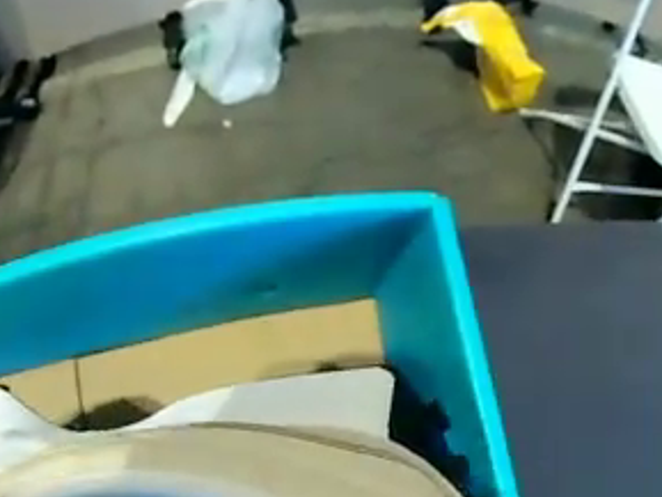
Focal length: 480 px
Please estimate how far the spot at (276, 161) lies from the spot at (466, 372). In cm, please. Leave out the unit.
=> 113.0
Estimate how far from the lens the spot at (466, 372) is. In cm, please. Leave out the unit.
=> 17.4
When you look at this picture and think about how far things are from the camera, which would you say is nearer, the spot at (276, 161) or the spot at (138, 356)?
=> spot at (138, 356)
